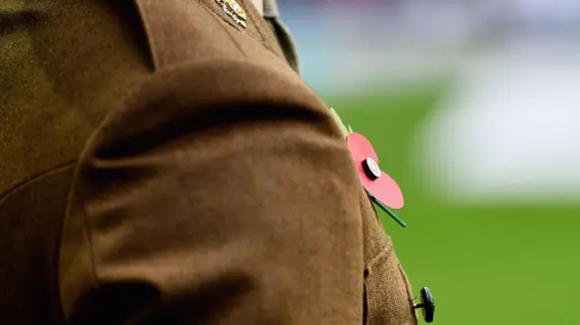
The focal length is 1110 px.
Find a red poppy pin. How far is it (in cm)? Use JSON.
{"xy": [373, 173], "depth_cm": 68.2}
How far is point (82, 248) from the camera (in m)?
0.515
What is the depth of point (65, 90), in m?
0.532
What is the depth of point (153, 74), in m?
0.512
